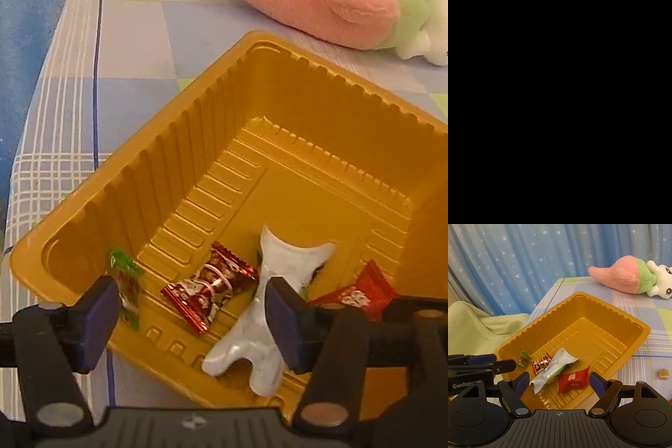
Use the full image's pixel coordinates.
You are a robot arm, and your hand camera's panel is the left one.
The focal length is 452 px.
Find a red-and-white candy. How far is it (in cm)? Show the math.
Location: (210, 287)
Edge pixels: (179, 314), (238, 256)
Size in the image = sqrt((238 - 179)^2 + (314 - 256)^2) = 83 px
True size: about 4.9 cm
Depth = focal length * true size / size in the image = 452 * 4.9 / 83 = 26.7 cm
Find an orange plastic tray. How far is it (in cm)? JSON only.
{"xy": [332, 84], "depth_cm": 33.6}
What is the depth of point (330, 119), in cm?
34.9
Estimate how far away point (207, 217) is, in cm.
30.3
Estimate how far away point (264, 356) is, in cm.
21.6
